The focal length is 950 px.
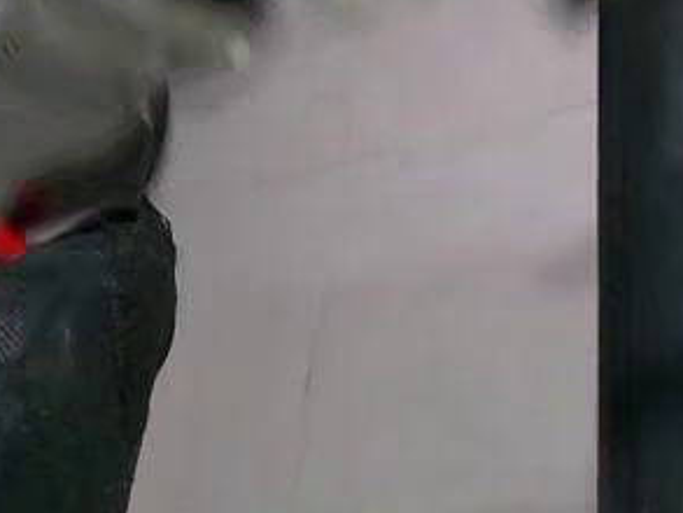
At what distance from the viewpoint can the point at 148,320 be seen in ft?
0.32

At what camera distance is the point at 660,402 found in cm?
21.8

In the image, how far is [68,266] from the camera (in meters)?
0.09

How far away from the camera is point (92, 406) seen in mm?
84

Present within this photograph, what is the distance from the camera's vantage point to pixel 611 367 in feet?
0.75

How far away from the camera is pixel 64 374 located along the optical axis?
7.8 cm

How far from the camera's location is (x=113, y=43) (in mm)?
147

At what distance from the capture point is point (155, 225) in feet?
0.34
